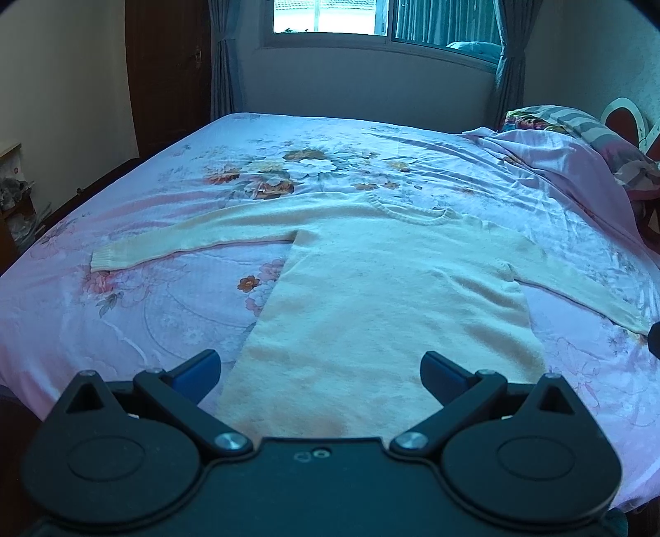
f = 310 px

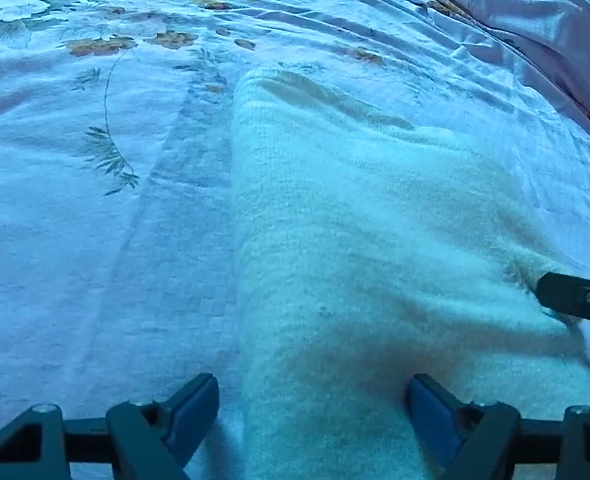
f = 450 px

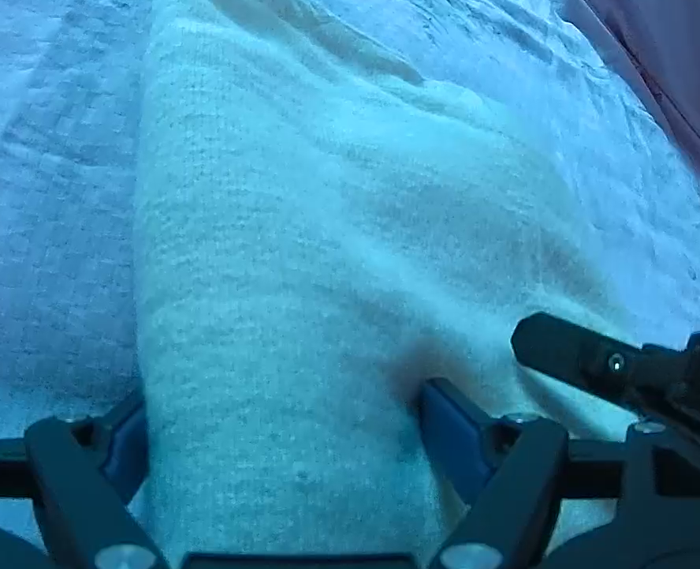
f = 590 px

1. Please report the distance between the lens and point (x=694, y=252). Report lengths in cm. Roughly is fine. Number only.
46
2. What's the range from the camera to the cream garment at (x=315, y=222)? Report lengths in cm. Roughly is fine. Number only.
15
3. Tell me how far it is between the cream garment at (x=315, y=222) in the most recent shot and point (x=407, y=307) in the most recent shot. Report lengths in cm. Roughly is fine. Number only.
3
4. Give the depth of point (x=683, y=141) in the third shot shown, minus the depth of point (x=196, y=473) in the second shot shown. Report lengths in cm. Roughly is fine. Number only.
54
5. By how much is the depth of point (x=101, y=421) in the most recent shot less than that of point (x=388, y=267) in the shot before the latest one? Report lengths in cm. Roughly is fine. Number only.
8
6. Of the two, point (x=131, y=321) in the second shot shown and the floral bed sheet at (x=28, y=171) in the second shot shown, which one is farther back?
floral bed sheet at (x=28, y=171) in the second shot shown
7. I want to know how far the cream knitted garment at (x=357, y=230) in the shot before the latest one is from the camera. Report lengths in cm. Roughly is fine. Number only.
19
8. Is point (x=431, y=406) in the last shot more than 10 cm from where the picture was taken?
yes
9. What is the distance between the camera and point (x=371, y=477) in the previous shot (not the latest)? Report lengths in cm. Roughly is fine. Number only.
12
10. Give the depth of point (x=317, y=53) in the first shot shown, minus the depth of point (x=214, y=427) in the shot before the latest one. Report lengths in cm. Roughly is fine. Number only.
150
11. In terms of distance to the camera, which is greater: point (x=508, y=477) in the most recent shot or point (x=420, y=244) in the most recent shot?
point (x=420, y=244) in the most recent shot
